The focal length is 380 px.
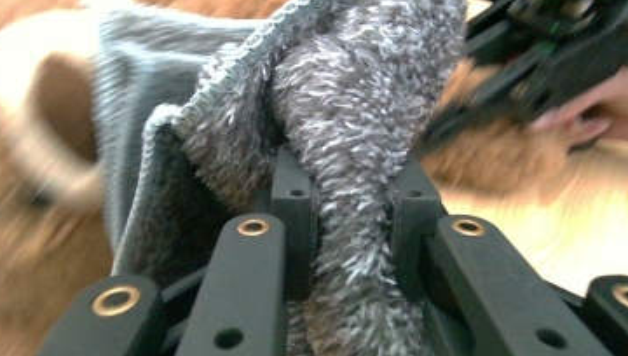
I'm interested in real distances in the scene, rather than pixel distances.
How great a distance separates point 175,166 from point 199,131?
0.52 inches

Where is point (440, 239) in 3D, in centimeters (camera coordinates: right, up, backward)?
(2.5, -1.2, -7.5)

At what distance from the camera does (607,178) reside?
0.247 meters

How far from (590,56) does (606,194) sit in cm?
10.2

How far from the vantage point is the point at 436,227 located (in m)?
0.077

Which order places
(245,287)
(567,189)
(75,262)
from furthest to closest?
(567,189) > (75,262) > (245,287)

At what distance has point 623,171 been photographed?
0.827 feet

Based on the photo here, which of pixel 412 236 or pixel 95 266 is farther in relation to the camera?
pixel 95 266

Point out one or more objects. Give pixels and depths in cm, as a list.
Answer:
- grey fuzzy garment (356, 142): 9.0 cm

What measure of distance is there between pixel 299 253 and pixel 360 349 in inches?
0.94

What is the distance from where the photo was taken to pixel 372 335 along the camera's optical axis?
0.079 metres

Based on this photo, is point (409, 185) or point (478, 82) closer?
point (409, 185)

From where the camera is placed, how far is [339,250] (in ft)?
0.278

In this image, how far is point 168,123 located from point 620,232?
251 mm

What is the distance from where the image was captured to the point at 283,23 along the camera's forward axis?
9.9 centimetres

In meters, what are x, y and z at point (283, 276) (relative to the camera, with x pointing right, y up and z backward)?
(-0.005, -0.017, -0.064)

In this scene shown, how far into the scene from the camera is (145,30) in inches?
4.64

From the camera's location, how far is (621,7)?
17.7cm
